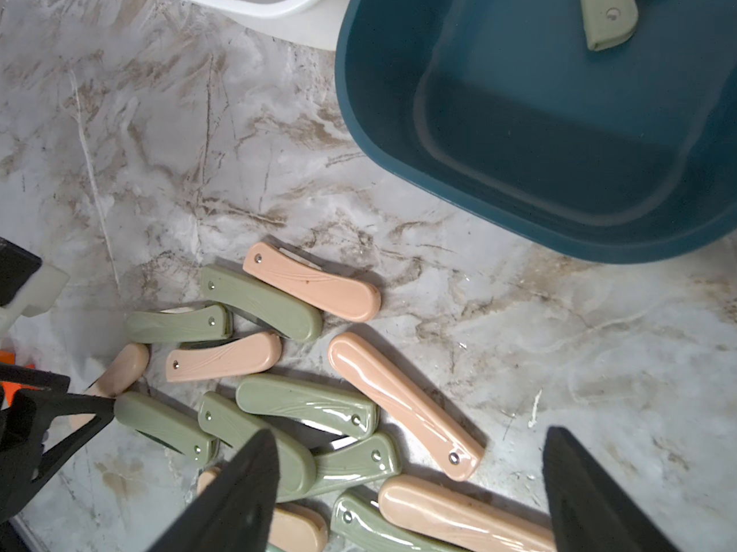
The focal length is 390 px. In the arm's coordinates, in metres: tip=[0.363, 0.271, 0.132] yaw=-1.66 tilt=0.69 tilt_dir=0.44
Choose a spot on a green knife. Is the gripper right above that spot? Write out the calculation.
Green knife: at (330, 409)
Where the gripper would land: (499, 361)
Offset right in the image: about -0.094 m
Offset up in the image: about -0.030 m
Image right, in the arm's axes = (cos(yaw), sin(yaw)) = (cos(-1.66), sin(-1.66)) = (-0.089, -0.996)
Image up, in the arm's axes = (-sin(yaw), cos(yaw)) = (0.996, -0.089)
Move = offset right * image right + offset up * image up = -0.094 * (-0.089, -0.996) + (-0.030) * (0.996, -0.089) = (-0.022, 0.096) m
New position = tip + move = (0.363, 0.271) + (-0.022, 0.096) = (0.341, 0.367) m
Length of the move = sqrt((-0.022)^2 + 0.096^2) = 0.098 m
Lined up (within 0.02 m)? 0.098 >= 0.02, so no
